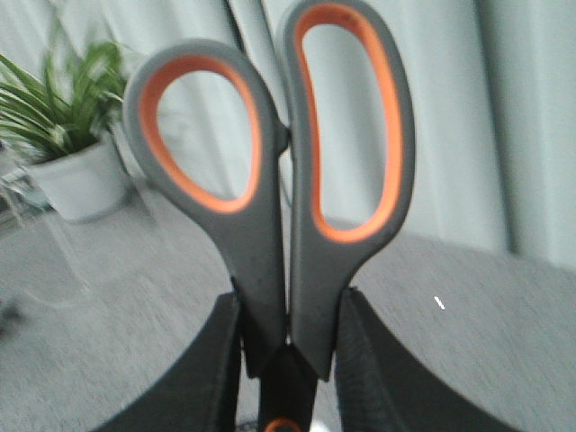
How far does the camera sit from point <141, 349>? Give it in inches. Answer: 19.2 inches
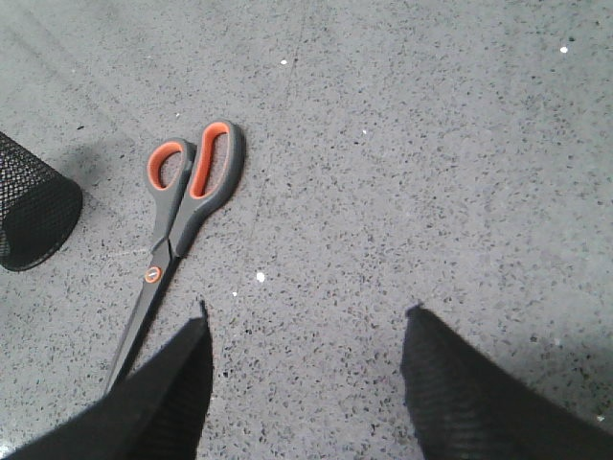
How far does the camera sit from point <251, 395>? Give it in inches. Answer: 9.5 inches
